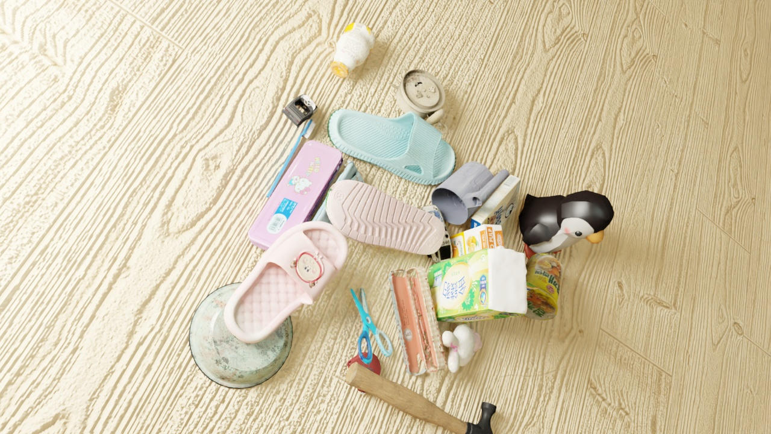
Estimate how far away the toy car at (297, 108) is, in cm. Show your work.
Endpoints: (289, 119), (312, 100)
Actual span ≈ 5.1 cm
Span in pixels = √((312 - 289)² + (119 - 100)²) = 30 px
Focal length ≈ 550 px
Depth = focal length · actual span / span in pixels = 550 · 5.1 / 30 = 93.5 cm
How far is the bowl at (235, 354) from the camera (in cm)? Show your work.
Endpoints: (195, 310), (279, 369)
Actual span ≈ 15.2 cm
Span in pixels = √((279 - 195)² + (369 - 310)²) = 103 px
Depth = focal length · actual span / span in pixels = 550 · 15.2 / 103 = 81.2 cm
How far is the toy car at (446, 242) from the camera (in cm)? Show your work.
Endpoints: (432, 205), (439, 261)
Actual span ≈ 10.6 cm
Span in pixels = √((439 - 432)² + (261 - 205)²) = 56 px
Depth = focal length · actual span / span in pixels = 550 · 10.6 / 56 = 104.1 cm
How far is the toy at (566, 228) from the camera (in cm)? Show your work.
Endpoints: (519, 228), (613, 208)
Actual span ≈ 19.2 cm
Span in pixels = √((613 - 519)² + (228 - 208)²) = 96 px
Depth = focal length · actual span / span in pixels = 550 · 19.2 / 96 = 110.0 cm
